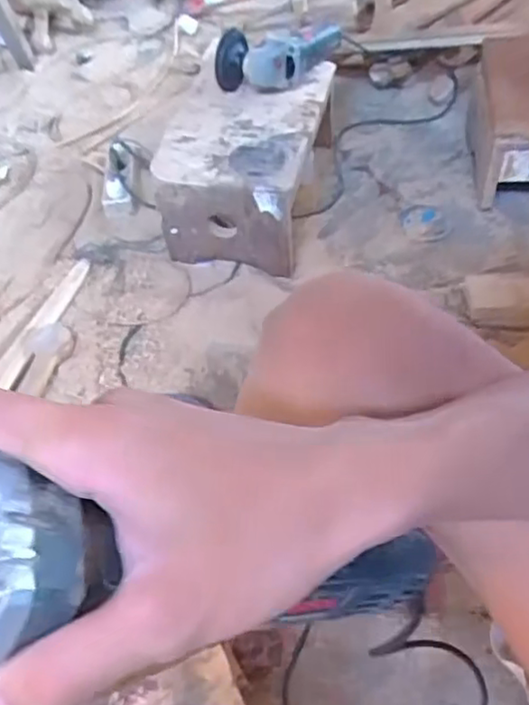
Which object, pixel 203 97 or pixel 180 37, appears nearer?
pixel 203 97

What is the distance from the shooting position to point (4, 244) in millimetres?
1188

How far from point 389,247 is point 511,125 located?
0.889ft

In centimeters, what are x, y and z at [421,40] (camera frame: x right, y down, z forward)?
(30.7, -61.1, 128.7)

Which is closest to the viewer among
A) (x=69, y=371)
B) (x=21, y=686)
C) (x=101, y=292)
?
(x=21, y=686)

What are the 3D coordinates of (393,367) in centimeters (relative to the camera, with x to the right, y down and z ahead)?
(6.3, 0.8, 32.0)

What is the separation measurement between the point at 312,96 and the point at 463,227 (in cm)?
34.7

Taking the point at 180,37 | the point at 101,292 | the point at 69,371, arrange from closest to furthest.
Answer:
the point at 69,371, the point at 101,292, the point at 180,37

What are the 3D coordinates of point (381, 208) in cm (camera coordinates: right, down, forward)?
(21.9, -27.1, 122.6)

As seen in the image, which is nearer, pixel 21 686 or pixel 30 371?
pixel 21 686

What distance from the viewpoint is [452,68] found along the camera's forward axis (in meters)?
1.333

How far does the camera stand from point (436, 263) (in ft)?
3.616

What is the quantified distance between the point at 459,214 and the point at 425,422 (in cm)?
100.2

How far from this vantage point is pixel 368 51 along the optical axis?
1.364 meters

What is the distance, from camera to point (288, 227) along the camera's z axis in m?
1.050

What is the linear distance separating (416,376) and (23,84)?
5.136 feet

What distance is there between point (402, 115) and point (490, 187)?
13.17 inches

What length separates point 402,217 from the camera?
1157 millimetres

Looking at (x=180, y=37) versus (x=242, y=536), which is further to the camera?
(x=180, y=37)

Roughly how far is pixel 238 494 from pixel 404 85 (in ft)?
4.416

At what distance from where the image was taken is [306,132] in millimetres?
1054

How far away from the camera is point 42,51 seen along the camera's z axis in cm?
160.2

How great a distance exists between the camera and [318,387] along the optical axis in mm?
340
